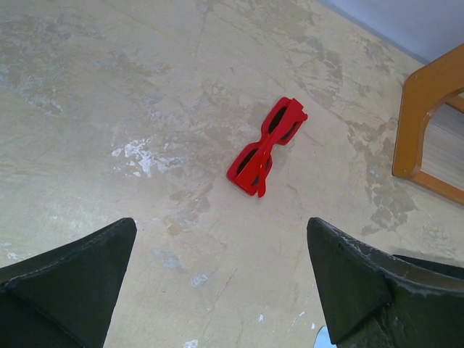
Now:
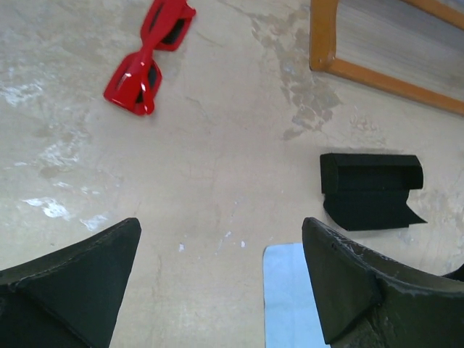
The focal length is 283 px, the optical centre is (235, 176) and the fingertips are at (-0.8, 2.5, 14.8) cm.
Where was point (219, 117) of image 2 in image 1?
[310, 206]
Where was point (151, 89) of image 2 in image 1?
[264, 175]
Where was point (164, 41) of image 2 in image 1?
[282, 137]
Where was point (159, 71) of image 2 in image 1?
[271, 160]
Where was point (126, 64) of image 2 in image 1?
[247, 151]
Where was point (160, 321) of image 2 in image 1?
out of view
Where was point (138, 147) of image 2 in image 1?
[243, 221]
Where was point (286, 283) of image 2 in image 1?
out of view
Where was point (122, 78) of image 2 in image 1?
[243, 163]
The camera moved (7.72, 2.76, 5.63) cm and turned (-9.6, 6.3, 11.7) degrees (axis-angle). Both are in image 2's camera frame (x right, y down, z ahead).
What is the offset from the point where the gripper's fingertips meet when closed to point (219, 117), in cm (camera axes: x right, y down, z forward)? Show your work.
In image 1: (310, 206)
Lens distortion: small
With the camera's turn undone = (310, 206) rotated by (9.6, -6.3, -11.7) degrees = (277, 146)
Parallax in x = 277 - 219 = 58 px
Pixels from centre = 277 - 235 = 42 px
Depth = (focal length · move right - pixels from centre · move ahead) / parallax = (283 · 7.72 - 42 · 5.63) / 58 = (2184.76 - 236.46) / 58 = 1948.3 / 58 = 33.6 cm
Right of the camera = (x - centre x) · depth / focal length = (219 - 235) · 33.6 / 283 = -1.9 cm
Down from the camera = (y - centre y) · depth / focal length = (117 - 176) · 33.6 / 283 = -7.0 cm
Offset = (right, down, depth) - fingertips = (-1.9, -7.0, 33.6) - (-0.8, 2.5, 14.8) = (-1.1, -9.5, 18.8) cm
Between the fingers? no
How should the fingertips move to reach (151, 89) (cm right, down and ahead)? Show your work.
In image 1: (264, 175)
Lens distortion: small
With the camera's turn undone = (264, 175) rotated by (9.6, -6.3, -11.7) degrees = (227, 125)
Parallax in x = 227 - 151 = 76 px
Pixels from centre = 227 - 235 = -8 px
Depth = (focal length · move right - pixels from centre · move ahead) / parallax = (283 · 7.72 - (-8) · 5.63) / 76 = (2184.76 - (-45.04)) / 76 = 2229.8 / 76 = 29.3 cm
Right of the camera = (x - centre x) · depth / focal length = (151 - 235) · 29.3 / 283 = -8.7 cm
Down from the camera = (y - centre y) · depth / focal length = (89 - 176) · 29.3 / 283 = -9.0 cm
Offset = (right, down, depth) - fingertips = (-8.7, -9.0, 29.3) - (-0.8, 2.5, 14.8) = (-7.9, -11.5, 14.5) cm
Between the fingers? no
